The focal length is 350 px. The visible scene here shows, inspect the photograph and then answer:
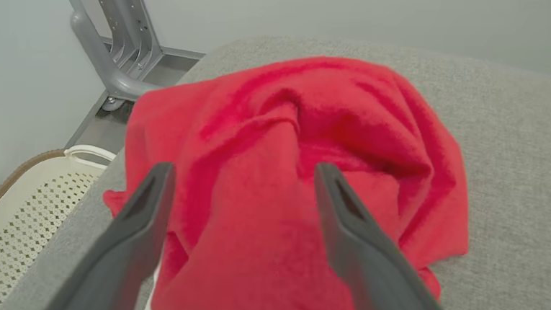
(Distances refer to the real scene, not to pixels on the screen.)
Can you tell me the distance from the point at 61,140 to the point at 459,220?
0.610 meters

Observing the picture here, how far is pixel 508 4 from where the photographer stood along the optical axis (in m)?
0.486

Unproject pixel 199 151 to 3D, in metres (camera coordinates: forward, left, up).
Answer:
(0.107, 0.024, 0.001)

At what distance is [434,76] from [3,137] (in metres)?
0.537

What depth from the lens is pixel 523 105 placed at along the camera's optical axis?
0.219m

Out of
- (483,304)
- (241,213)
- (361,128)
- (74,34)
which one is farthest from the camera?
(74,34)

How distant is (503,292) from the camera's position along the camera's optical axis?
0.520 ft

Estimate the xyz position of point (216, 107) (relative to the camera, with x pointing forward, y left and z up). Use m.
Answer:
(0.118, 0.020, 0.016)

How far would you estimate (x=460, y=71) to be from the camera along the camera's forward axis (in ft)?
0.781

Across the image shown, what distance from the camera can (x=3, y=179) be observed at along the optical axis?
1.523 ft

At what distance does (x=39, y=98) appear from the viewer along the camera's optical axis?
507mm

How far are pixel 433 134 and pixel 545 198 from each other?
0.295ft

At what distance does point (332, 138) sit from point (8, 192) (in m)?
0.512

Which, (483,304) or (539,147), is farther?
(539,147)

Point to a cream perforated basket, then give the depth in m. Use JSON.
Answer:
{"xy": [3, 246], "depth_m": 0.445}

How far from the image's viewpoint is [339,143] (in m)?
0.123

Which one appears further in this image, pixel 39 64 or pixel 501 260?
pixel 39 64

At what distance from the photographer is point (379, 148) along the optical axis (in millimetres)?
121
